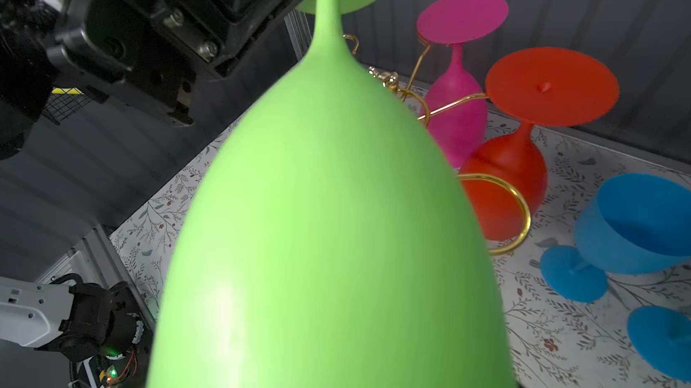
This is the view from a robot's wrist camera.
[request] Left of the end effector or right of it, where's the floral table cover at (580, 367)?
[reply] Right
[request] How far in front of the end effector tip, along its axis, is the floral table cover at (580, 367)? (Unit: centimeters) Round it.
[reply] 15cm
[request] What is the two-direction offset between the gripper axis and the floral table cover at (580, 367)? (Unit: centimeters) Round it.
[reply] 32cm right and 25cm down
